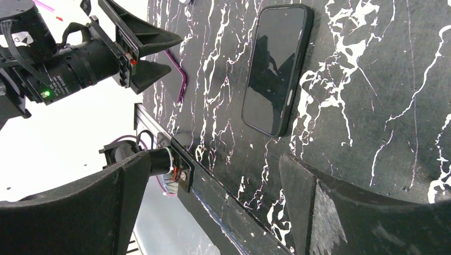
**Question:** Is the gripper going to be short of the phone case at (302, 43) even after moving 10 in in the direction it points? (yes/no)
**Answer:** No.

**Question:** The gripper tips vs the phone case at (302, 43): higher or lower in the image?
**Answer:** Lower.

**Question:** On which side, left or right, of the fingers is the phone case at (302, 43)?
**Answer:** Right.

